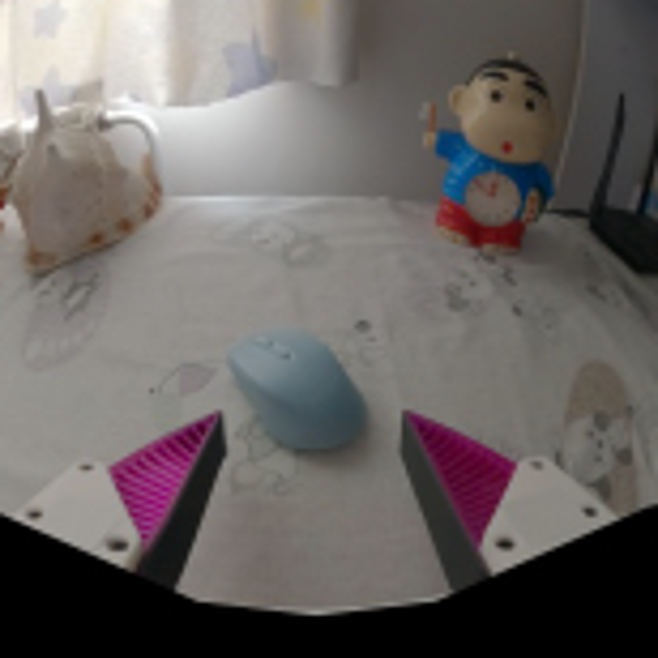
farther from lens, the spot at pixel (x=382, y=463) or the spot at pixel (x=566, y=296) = the spot at pixel (x=566, y=296)
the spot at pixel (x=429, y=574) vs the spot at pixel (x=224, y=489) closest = the spot at pixel (x=429, y=574)
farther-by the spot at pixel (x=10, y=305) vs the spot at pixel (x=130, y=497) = 7.3 inches
